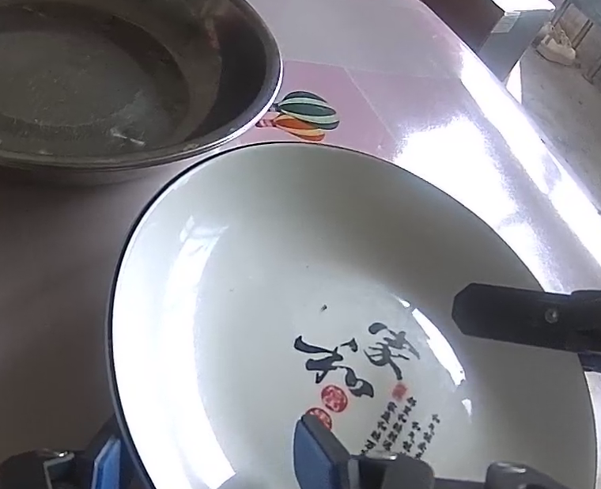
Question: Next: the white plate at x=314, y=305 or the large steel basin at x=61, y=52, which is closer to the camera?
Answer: That would be the white plate.

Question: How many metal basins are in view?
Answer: There is one metal basin.

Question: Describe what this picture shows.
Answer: A white dish with a dark rim and black and red markings sits on a shiny table next to a metal basin, with dark gripper parts at the edges of the view.

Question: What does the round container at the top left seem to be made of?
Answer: Metal, probably stainless steel

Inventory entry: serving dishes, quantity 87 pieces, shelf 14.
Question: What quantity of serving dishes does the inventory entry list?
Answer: The entry lists 87 pieces.

